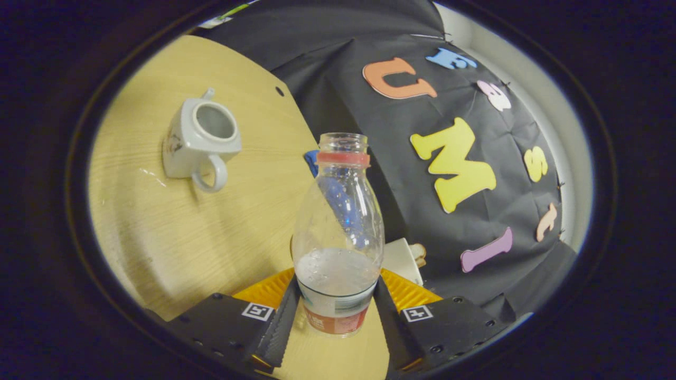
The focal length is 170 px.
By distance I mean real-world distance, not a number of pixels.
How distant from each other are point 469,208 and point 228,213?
723mm

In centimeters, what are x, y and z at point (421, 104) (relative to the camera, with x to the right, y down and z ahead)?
(34.2, -42.7, 55.3)

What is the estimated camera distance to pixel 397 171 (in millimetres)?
575

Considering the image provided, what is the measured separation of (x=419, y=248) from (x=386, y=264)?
13.2 cm

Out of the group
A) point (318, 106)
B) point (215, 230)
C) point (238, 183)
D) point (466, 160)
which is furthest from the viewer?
point (318, 106)

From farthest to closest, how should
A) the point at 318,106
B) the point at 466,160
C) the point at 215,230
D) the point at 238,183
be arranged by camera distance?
the point at 318,106 → the point at 466,160 → the point at 238,183 → the point at 215,230

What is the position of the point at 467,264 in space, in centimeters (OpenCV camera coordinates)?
(52.4, 32.5, 48.3)

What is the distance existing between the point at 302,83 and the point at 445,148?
0.717 meters

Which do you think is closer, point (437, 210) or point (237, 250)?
point (237, 250)

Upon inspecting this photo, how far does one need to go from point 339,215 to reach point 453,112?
0.775 m

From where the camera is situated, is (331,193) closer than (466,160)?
Yes

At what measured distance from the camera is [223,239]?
16.1 cm

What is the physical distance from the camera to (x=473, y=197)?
50.4cm

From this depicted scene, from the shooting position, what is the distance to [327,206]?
9.4 centimetres

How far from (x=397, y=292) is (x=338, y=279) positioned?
1.69 inches

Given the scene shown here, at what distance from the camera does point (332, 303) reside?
3.65 inches

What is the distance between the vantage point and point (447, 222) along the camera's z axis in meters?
0.530

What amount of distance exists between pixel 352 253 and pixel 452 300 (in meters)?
0.073

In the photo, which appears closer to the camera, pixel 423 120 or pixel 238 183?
pixel 238 183

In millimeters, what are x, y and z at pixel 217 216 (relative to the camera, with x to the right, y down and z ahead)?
(-151, 32, 168)

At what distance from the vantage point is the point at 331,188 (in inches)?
3.77

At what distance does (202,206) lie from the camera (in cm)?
15.3

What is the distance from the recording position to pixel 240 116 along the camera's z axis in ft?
0.943
